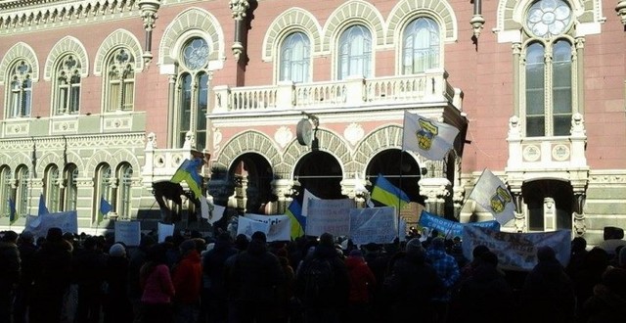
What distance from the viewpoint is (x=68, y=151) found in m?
33.4

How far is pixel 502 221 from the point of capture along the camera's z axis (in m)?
18.8

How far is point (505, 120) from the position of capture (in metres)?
24.0

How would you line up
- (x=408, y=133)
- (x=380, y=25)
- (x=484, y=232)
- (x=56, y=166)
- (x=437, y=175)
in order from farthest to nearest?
(x=56, y=166), (x=380, y=25), (x=437, y=175), (x=408, y=133), (x=484, y=232)

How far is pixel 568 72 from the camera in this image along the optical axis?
23.6 m

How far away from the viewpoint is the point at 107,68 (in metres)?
33.2

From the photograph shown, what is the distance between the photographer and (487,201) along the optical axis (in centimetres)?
1875

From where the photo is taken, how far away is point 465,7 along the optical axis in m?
25.3

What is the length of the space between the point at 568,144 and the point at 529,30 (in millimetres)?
4092

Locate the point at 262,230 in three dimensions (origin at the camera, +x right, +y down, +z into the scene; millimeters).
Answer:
(-1156, 1583, 17047)

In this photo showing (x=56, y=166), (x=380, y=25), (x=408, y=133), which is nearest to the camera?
(x=408, y=133)

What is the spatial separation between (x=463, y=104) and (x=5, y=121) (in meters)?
22.3

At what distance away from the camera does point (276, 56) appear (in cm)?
2834

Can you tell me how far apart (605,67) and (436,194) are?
6.65 m

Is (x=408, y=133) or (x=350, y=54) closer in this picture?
(x=408, y=133)

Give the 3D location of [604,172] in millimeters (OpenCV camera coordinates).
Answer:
(8832, 340, 22469)

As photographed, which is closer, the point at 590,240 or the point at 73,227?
the point at 73,227

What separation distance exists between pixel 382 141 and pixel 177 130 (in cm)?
1034

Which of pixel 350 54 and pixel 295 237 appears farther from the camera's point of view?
pixel 350 54

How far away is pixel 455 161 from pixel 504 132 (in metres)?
1.80

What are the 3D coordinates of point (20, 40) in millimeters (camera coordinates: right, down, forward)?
(-13927, -5743, 35312)

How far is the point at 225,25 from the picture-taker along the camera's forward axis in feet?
95.3

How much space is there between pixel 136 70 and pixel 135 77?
30cm
